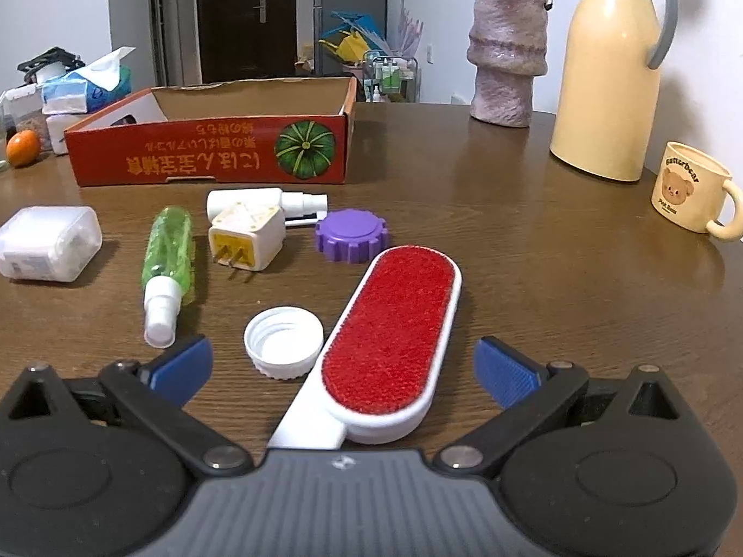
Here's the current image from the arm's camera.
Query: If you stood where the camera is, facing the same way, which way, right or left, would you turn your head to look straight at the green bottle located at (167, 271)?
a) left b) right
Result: a
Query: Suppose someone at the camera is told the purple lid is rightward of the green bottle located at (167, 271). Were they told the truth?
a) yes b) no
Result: a
